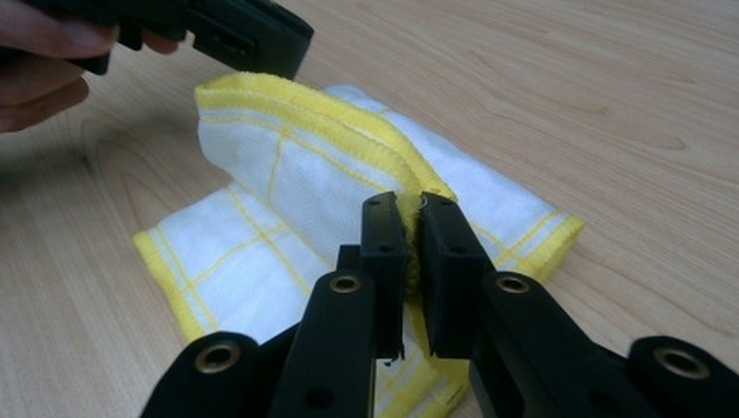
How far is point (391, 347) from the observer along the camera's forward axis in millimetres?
78

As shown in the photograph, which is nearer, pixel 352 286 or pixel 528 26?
pixel 352 286

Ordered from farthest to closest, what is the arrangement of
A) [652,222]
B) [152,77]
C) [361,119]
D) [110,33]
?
[152,77]
[652,222]
[110,33]
[361,119]

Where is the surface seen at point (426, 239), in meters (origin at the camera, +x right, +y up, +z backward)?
(0.013, -0.007, -0.087)

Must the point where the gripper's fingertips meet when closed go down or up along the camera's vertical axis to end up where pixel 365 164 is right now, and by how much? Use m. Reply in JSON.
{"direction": "up", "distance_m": 0.018}

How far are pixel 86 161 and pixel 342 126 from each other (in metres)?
0.19

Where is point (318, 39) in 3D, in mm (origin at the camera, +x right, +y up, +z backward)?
(-39, 131, -291)

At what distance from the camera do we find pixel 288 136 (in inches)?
4.80

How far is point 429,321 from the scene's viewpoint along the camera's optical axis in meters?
0.08

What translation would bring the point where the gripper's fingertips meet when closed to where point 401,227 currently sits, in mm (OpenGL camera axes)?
(-2, 2, 29)

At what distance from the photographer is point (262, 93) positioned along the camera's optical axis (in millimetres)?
127

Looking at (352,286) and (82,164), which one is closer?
(352,286)

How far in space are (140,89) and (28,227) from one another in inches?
4.63

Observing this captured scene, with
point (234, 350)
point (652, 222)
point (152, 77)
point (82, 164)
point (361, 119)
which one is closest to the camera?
point (234, 350)

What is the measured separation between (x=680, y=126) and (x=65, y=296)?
12.59 inches

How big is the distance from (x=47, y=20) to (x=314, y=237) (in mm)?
120

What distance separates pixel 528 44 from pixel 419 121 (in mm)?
117

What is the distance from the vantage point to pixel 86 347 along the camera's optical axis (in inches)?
5.87

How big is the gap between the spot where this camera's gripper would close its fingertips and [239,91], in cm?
7.3

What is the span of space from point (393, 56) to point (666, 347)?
251 mm

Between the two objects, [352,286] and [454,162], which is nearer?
[352,286]

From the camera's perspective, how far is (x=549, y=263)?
0.462 ft

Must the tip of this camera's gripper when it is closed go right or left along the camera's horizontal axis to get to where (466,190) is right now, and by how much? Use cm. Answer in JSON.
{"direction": "right", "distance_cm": 3.3}

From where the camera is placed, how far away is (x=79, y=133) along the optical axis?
23.5 cm

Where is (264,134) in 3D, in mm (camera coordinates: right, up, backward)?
(-36, 25, -129)

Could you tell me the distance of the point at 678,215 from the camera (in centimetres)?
17.3

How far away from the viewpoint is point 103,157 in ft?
0.72
